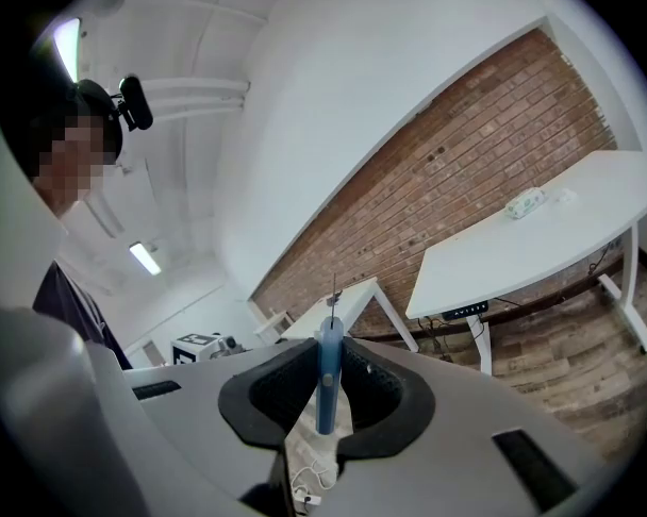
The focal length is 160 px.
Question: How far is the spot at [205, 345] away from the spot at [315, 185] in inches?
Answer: 42.7 inches

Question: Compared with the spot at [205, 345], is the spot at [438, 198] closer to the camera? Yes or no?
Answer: no

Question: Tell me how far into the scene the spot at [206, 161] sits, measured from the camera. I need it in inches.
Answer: 66.6 inches

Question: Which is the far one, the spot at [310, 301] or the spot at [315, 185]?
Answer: the spot at [310, 301]

